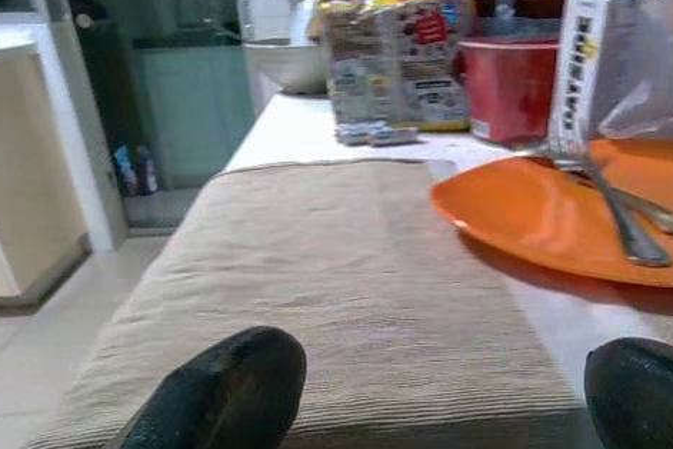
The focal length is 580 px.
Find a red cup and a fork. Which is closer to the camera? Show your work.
Red cup: pixel (510, 72), depth ≈ 47.1 cm
Fork: pixel (640, 248), depth ≈ 28.4 cm
Depths: 28.4 < 47.1
Closer to the camera: fork
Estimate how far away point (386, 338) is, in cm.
23.4
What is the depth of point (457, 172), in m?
0.444
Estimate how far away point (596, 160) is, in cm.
41.7
